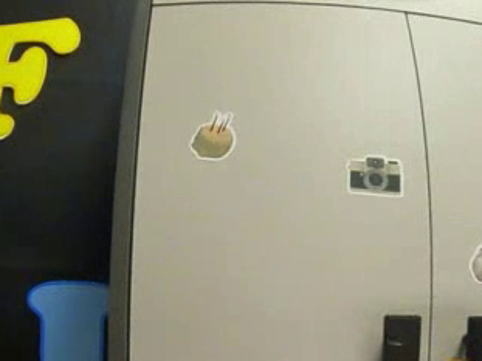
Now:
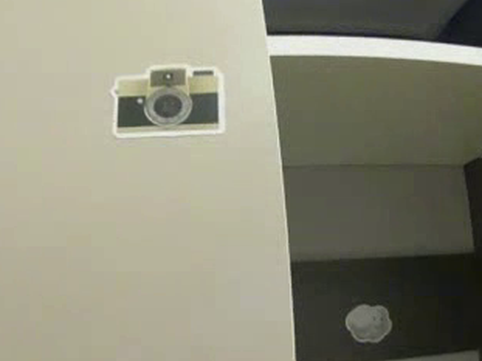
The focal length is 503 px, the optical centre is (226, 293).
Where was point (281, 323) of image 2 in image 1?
[425, 294]
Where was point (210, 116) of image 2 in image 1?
[396, 188]
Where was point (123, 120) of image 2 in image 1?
[352, 183]
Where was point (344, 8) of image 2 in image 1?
hidden
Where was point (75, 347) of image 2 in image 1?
[322, 301]
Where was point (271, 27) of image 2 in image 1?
hidden
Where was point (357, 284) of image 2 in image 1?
hidden
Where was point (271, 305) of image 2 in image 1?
[421, 286]
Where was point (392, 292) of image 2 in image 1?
hidden
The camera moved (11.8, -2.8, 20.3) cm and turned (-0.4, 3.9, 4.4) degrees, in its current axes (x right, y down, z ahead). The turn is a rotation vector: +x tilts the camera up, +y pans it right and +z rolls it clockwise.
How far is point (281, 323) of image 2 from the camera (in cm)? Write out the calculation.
In image 1: (425, 294)
Lens distortion: too large to triangulate
Depth: about 21.3 cm
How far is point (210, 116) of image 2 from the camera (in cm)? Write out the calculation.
In image 1: (396, 188)
Lens distortion: too large to triangulate
Depth: about 21.4 cm
